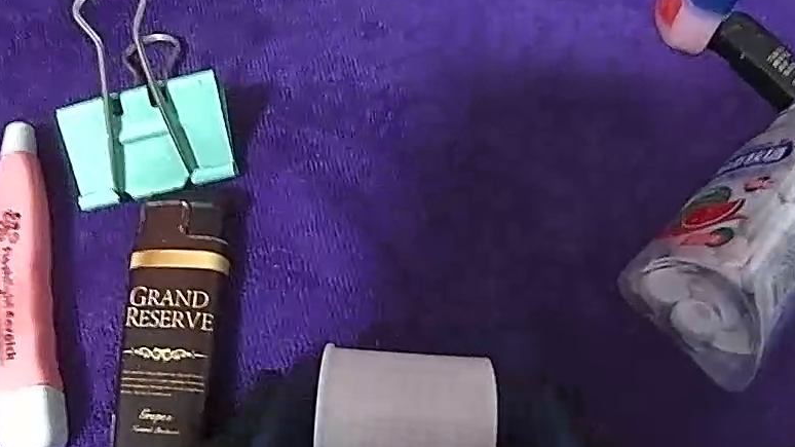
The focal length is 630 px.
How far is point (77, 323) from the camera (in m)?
0.132
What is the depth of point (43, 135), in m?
0.150
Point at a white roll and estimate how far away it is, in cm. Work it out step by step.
Position in the image: (405, 423)
Edges: (313, 421), (497, 434)
Apparent span = sqrt((497 - 313)^2 + (434 - 421)^2) = 184 px
Actual span: about 3.1 cm
Distance = focal length * actual span / apparent span = 630 * 3.1 / 184 = 10.6 cm
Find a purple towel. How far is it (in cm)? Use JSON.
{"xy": [425, 46], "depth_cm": 17.6}
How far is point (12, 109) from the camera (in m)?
0.149
